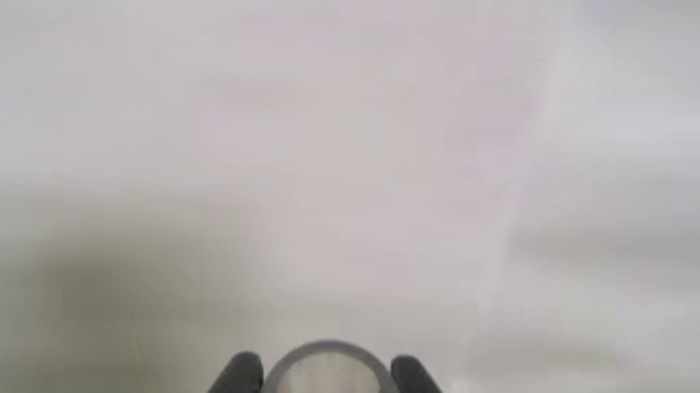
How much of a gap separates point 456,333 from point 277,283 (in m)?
0.112

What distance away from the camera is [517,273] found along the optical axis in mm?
373

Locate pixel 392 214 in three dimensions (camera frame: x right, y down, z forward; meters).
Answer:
(0.019, 0.008, 0.331)

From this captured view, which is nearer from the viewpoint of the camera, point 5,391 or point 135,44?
point 135,44

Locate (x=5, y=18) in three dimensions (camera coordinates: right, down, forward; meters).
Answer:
(-0.123, -0.063, 0.239)

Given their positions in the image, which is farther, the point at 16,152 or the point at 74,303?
the point at 74,303

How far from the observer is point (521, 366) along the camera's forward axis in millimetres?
429

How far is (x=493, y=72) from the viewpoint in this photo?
0.948ft

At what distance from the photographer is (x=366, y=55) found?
273 mm

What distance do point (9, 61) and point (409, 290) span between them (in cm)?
21.9

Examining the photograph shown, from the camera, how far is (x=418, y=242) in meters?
0.346

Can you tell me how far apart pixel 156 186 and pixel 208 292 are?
2.80 inches

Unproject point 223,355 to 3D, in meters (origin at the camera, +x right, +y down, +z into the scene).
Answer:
(-0.068, 0.084, 0.378)

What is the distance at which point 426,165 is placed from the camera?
31.4 centimetres

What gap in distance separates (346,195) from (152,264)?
9.6cm

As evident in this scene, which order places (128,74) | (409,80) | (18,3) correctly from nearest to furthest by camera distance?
(18,3) → (128,74) → (409,80)

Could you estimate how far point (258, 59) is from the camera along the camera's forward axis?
267 mm

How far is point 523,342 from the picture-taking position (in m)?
0.413

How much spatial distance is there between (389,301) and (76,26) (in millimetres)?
208

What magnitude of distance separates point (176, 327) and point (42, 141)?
12.6 cm

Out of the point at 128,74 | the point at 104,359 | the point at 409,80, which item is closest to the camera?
the point at 128,74

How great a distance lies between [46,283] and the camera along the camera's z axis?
324 mm
